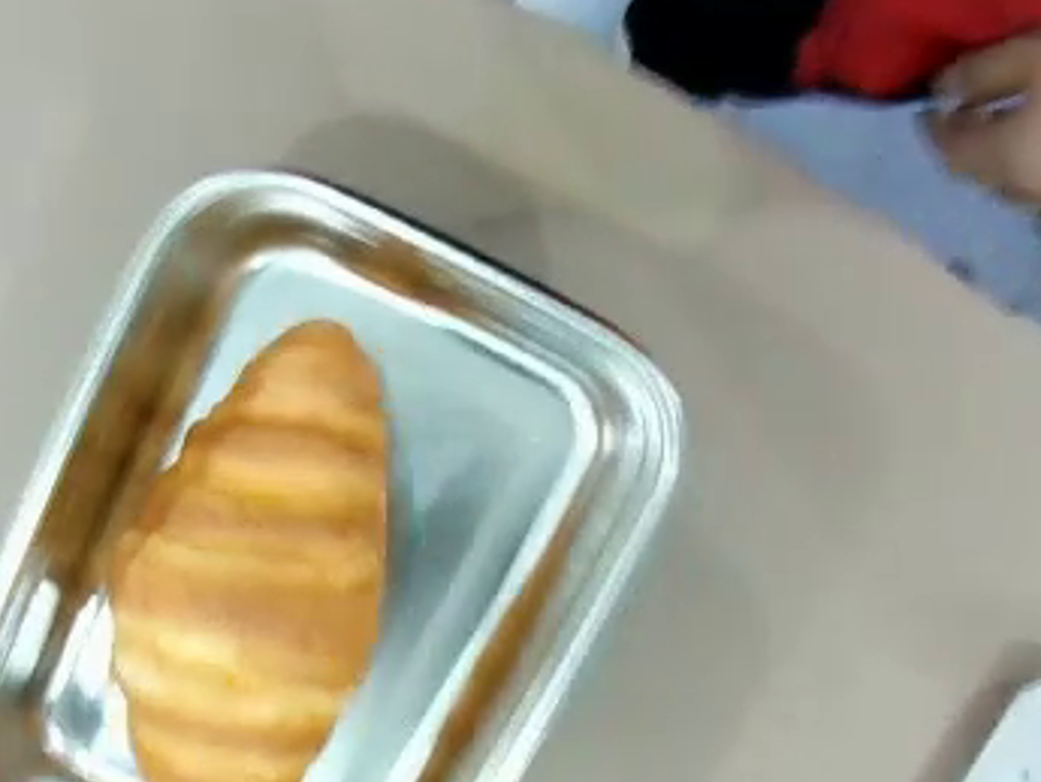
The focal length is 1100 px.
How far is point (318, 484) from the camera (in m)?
0.256
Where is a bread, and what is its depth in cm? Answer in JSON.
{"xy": [245, 572], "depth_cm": 25.1}
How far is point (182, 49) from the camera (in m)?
0.272
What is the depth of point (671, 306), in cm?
27.9
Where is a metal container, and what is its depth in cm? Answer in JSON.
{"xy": [535, 424], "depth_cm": 28.0}
